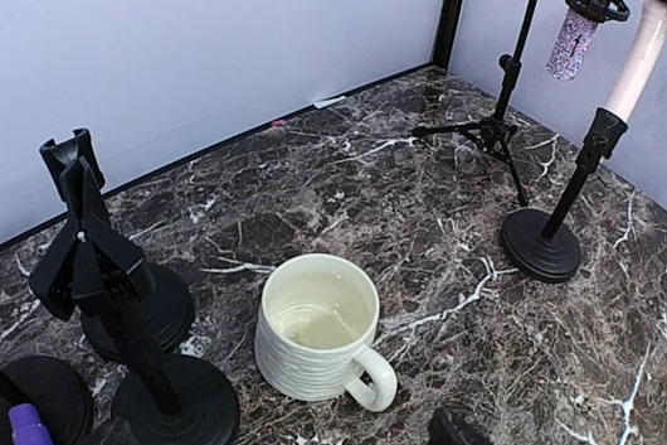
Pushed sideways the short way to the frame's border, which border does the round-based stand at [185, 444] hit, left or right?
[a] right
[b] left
[b] left
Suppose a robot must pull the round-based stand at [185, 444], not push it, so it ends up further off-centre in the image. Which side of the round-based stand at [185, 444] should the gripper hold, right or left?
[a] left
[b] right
[a] left
